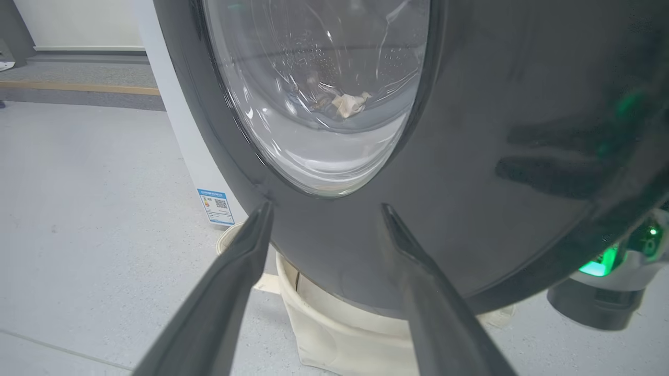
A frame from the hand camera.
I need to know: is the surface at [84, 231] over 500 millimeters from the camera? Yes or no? yes
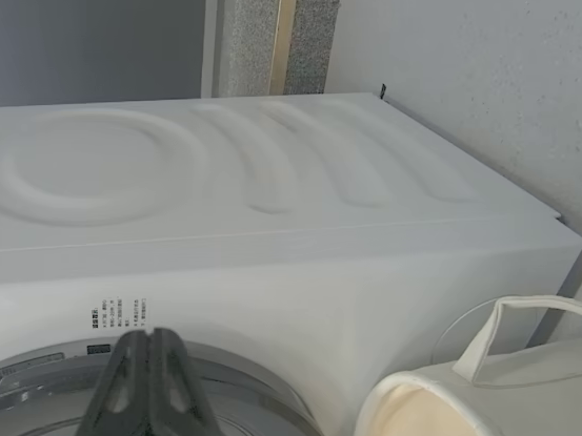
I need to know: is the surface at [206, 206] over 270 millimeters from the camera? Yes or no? yes
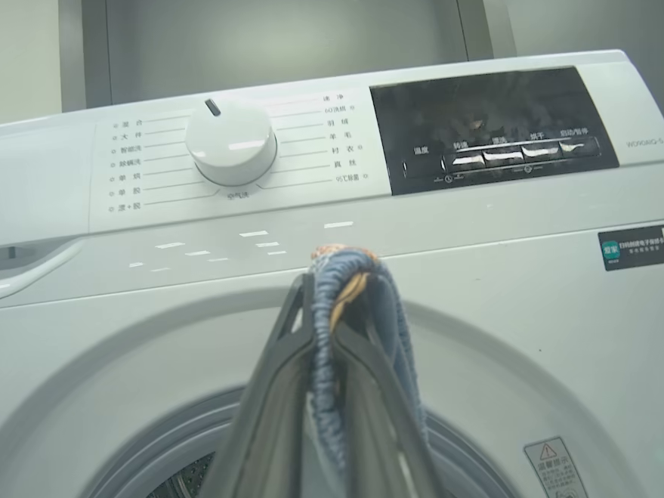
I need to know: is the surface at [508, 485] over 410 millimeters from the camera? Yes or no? no
